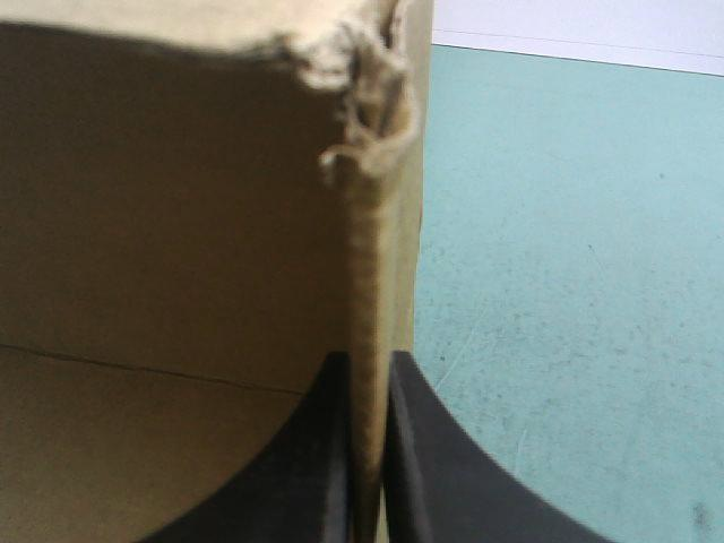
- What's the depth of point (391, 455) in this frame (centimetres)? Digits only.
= 8.9
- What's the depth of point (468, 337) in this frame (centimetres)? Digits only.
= 28.4
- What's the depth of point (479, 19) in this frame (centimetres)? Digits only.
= 48.2
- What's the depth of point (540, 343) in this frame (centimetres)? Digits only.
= 28.2
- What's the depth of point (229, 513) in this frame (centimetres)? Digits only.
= 6.5
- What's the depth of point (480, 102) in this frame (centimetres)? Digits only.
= 42.9
